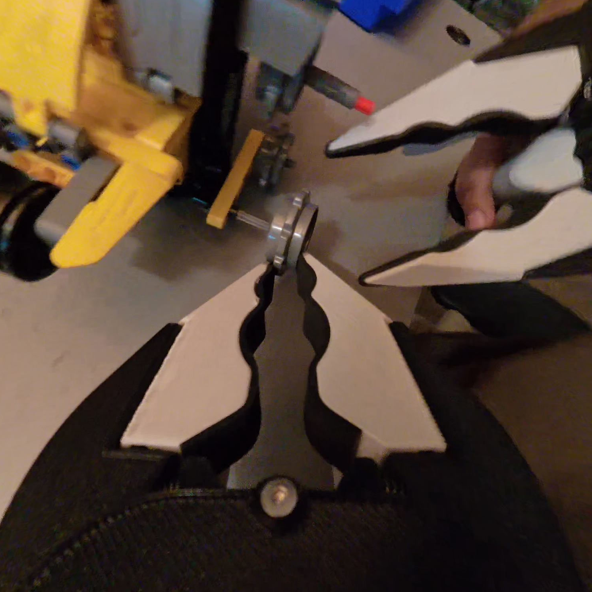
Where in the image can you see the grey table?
(6, 326)

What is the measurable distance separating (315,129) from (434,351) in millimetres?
193

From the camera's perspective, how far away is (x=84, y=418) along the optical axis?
6.7 centimetres

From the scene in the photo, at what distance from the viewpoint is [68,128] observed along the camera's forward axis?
0.279 ft

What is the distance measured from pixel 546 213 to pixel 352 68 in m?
0.232

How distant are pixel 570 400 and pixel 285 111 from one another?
195 mm

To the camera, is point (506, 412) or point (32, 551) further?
point (506, 412)

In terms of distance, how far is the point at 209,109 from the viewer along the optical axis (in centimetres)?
13.1

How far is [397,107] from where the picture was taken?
131mm

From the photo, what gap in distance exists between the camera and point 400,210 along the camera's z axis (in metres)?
0.237

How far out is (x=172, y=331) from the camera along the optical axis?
9.1 centimetres

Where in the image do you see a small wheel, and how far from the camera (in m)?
[291, 231], 0.128 m

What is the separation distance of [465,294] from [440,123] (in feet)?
0.840

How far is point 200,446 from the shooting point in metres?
0.064

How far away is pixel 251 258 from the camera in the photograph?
0.181m

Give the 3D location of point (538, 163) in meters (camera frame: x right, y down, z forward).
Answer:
(0.115, -0.063, 0.156)

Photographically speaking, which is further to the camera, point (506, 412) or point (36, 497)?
point (506, 412)

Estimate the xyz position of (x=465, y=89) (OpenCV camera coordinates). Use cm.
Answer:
(6.7, -8.3, 12.9)
